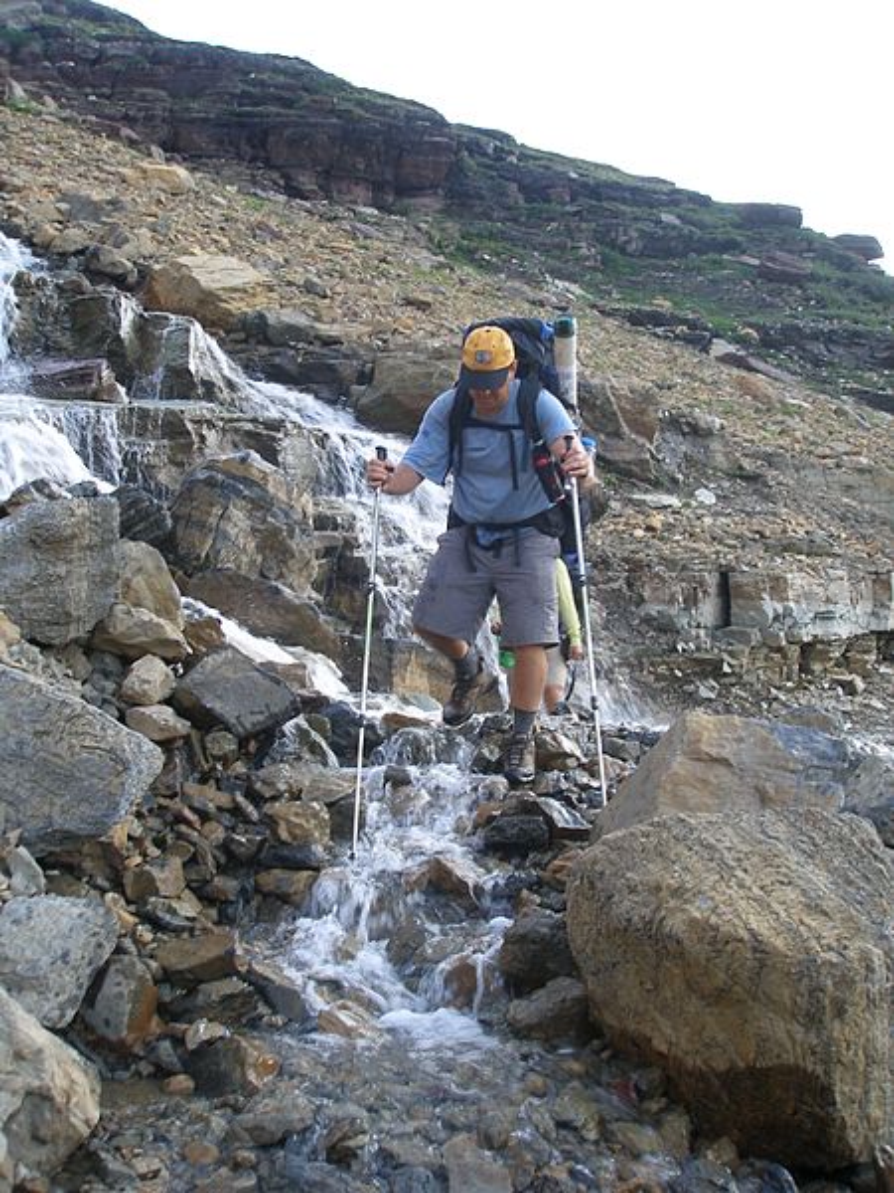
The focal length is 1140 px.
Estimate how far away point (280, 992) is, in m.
4.293
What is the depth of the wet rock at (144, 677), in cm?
571.9
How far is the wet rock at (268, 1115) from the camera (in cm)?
357.2
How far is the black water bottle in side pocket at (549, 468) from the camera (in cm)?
588.3
